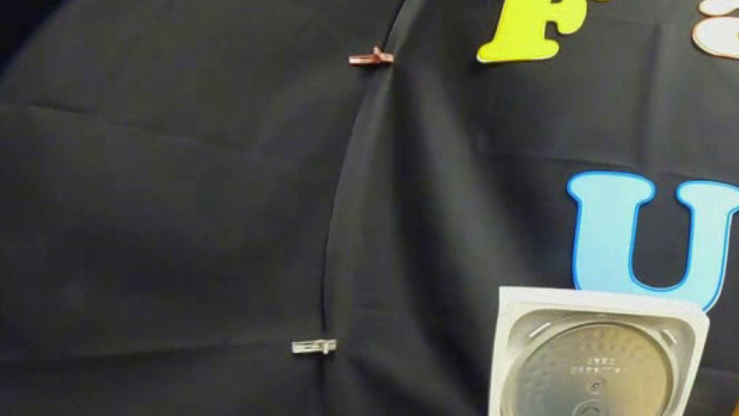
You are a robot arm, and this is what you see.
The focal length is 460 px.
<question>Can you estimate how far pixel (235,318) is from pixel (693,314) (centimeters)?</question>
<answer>About 77.7cm</answer>
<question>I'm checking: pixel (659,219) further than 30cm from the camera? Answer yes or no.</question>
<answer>Yes</answer>
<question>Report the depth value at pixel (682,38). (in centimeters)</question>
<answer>About 70.9cm</answer>
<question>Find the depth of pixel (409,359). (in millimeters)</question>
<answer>About 886mm</answer>
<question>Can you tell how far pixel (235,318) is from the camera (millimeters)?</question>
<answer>About 838mm</answer>
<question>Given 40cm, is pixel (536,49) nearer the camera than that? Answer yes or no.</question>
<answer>No</answer>
